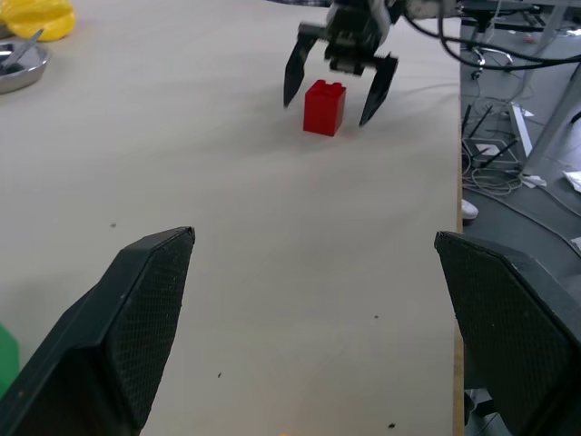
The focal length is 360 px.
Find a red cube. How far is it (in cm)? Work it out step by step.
Location: (323, 99)
Endpoints: (321, 134), (326, 83)
Size in pixels = sqrt((326 - 321)**2 + (134 - 83)**2) = 51 px
Actual size ~ 4.8 cm
Distance from the camera = focal length * actual size / size in pixels = 360 * 4.8 / 51 = 33.9 cm
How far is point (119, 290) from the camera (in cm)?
6.5
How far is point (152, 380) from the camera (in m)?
0.072
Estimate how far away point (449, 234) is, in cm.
10.0
